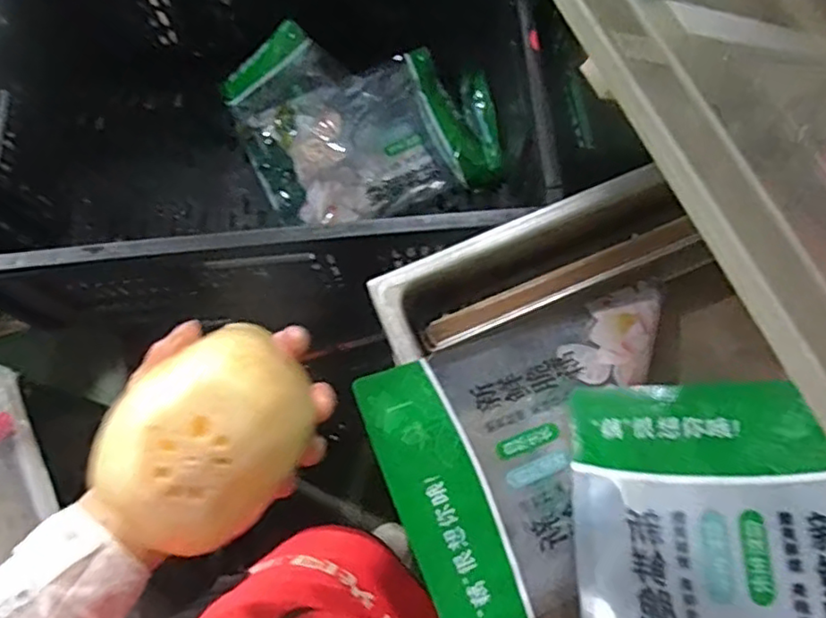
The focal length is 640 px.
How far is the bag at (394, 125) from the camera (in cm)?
80.1
